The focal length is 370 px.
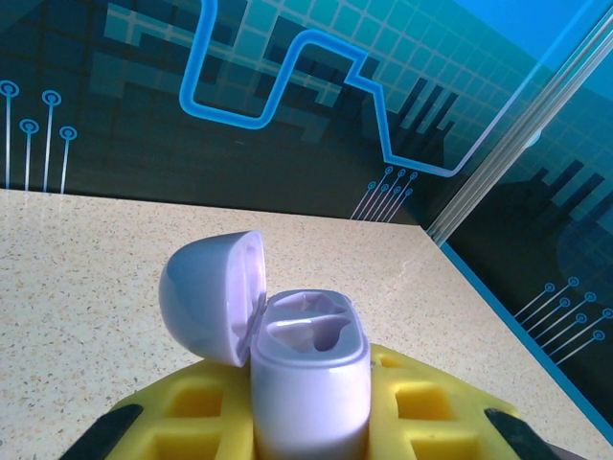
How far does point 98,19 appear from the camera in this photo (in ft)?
1.231

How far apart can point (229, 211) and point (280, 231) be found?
0.295 feet

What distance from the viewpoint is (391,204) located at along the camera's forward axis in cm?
79.3

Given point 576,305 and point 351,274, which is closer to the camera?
point 351,274

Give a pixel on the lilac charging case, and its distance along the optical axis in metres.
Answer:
[308, 402], 0.055 metres

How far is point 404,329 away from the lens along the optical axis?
574mm

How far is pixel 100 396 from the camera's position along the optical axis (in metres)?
0.319

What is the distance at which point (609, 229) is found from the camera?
0.655 m

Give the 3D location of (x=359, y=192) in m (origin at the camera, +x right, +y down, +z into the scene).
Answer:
(0.103, -0.072, 0.723)

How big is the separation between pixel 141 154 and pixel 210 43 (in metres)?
0.169

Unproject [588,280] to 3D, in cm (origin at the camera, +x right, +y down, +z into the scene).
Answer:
(51.6, 9.3, 67.5)

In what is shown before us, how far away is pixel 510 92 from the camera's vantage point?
0.701 meters

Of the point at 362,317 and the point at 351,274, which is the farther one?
the point at 351,274

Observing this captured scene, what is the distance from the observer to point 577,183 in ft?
2.292

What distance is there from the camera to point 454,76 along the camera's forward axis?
2.035 ft

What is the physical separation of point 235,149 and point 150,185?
130 mm

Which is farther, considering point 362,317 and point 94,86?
point 362,317
